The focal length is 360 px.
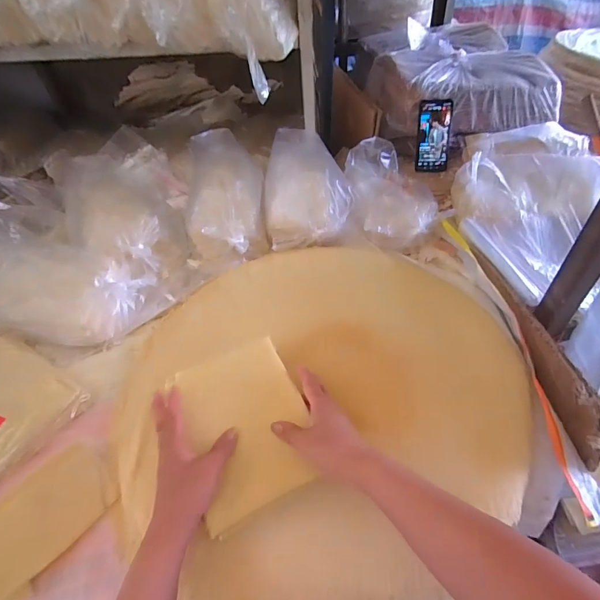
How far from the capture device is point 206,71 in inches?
46.45

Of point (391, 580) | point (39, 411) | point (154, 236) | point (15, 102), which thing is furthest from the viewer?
point (15, 102)

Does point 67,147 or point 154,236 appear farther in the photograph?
point 67,147

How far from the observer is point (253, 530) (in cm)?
38.5

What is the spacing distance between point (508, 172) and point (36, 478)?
0.951 m

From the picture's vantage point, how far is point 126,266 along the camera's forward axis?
670mm

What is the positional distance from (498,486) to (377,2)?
1637 mm

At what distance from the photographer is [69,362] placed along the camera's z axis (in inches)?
24.19

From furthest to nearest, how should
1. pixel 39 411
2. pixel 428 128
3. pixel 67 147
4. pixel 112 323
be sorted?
1. pixel 67 147
2. pixel 428 128
3. pixel 112 323
4. pixel 39 411

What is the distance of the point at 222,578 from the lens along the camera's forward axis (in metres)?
0.379

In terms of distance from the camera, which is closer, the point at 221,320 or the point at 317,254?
the point at 221,320

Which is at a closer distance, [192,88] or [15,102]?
[15,102]

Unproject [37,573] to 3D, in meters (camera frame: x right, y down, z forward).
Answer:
(-0.272, 0.286, 0.408)

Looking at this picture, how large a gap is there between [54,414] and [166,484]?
0.779ft

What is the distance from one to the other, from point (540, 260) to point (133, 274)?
0.717 metres

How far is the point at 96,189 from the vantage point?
2.256 ft

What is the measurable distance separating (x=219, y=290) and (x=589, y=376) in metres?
0.579

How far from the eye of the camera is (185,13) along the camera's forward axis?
2.078 ft

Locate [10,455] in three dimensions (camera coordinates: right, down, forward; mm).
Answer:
(-359, 193, 487)

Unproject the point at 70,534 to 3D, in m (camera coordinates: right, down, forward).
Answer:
(-0.254, 0.262, 0.433)

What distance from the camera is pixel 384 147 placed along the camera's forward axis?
2.762 ft

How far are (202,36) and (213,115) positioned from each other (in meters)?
0.462

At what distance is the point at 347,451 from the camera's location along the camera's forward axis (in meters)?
0.405
